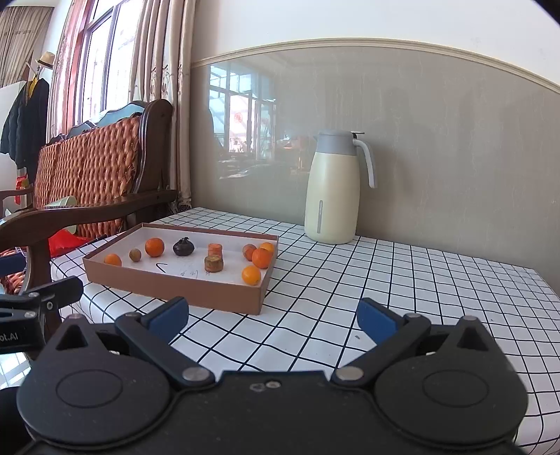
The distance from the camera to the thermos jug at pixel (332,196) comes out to 59 cm.
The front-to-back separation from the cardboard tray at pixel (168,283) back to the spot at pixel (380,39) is 16 cm.
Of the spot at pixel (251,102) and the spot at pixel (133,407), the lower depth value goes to the spot at pixel (133,407).
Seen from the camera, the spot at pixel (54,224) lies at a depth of 48 cm.
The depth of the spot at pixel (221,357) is 27 cm.
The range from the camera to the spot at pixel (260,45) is 68 cm.
